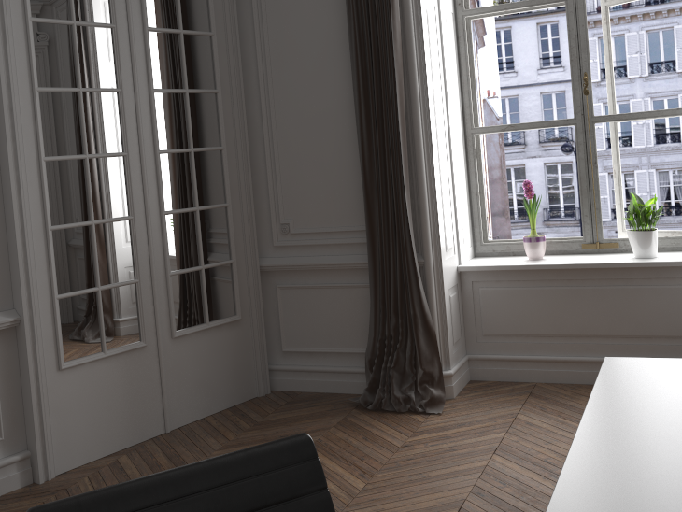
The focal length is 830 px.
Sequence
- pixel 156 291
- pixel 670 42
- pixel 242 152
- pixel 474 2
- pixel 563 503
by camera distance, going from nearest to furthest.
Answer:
pixel 563 503, pixel 156 291, pixel 242 152, pixel 670 42, pixel 474 2

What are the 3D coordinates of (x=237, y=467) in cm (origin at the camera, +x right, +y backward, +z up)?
(-17, -136, -34)

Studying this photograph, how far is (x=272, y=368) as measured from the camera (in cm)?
513

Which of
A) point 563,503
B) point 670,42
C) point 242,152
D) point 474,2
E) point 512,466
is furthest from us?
point 474,2

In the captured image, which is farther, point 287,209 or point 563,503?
point 287,209

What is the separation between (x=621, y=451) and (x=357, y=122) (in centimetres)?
318

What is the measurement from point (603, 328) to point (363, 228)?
56.8 inches

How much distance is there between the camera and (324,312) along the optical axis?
16.3 feet

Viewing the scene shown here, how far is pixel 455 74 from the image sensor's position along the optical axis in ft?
16.5

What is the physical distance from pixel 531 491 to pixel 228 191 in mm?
2385

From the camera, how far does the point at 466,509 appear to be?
3.29 m

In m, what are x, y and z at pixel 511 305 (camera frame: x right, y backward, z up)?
(0.99, -4.89, -0.28)

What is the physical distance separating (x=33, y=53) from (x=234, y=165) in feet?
4.62

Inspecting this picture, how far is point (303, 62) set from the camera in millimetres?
4805

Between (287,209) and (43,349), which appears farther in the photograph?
(287,209)

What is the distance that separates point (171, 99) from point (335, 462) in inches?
82.9

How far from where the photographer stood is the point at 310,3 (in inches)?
186

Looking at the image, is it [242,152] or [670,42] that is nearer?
[242,152]

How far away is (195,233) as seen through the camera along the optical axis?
183 inches

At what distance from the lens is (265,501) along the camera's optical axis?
4.48 feet

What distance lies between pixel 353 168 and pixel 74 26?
5.67 ft

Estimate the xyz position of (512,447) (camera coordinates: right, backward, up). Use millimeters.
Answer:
(784, -3906, -871)

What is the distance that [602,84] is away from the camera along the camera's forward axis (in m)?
7.52
